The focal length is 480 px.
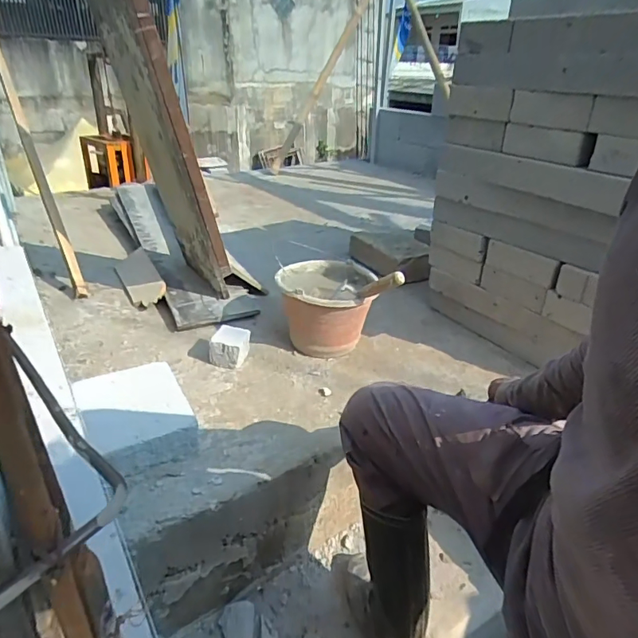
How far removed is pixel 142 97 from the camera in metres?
1.223

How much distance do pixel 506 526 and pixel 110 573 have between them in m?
0.436

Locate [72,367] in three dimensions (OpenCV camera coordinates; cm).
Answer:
(-62.6, 12.2, 123.1)

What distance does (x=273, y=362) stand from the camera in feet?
4.146

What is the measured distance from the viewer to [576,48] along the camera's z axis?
1001 millimetres

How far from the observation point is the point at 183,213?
1.396m

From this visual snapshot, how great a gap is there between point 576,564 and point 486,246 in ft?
3.518

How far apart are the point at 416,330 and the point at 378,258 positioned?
0.453m

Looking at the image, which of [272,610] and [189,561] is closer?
[189,561]

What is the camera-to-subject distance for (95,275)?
1.707 meters

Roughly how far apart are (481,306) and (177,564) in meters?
0.985

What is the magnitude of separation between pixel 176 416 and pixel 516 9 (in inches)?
53.31

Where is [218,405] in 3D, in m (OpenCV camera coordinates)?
(-0.231, 0.198, 1.113)

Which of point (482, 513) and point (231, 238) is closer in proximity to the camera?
point (482, 513)

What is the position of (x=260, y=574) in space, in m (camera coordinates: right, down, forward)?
(-0.120, 0.522, 0.997)

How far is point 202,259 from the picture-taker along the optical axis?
1473mm

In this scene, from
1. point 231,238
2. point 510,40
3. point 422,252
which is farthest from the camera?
point 231,238

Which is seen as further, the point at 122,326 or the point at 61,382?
the point at 122,326

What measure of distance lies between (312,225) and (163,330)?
1129 millimetres

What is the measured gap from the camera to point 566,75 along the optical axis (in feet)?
3.340

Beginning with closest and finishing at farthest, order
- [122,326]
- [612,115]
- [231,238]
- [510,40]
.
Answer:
[612,115] < [510,40] < [122,326] < [231,238]

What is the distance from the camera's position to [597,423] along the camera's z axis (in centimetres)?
29.3

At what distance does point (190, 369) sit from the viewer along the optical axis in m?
1.220
